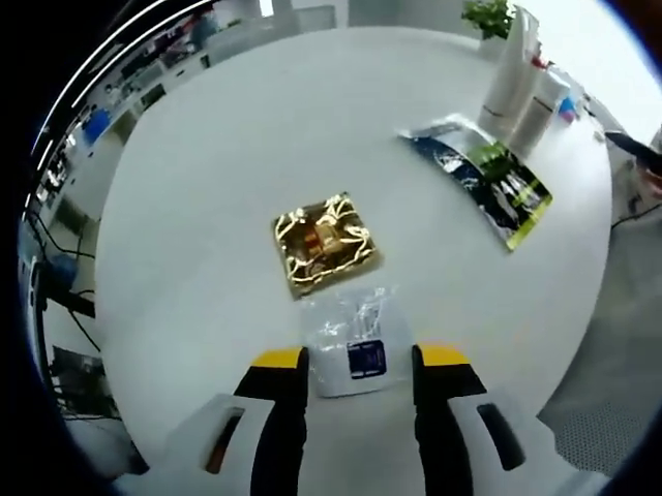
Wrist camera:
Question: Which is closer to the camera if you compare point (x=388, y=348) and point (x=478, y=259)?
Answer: point (x=388, y=348)

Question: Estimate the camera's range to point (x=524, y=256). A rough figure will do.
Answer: 14 cm

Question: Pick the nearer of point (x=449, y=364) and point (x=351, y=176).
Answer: point (x=449, y=364)

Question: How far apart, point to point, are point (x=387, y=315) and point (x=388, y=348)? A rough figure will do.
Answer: 2 cm

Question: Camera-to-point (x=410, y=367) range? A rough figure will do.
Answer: 12 cm

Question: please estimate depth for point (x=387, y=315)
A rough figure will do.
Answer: 13 cm

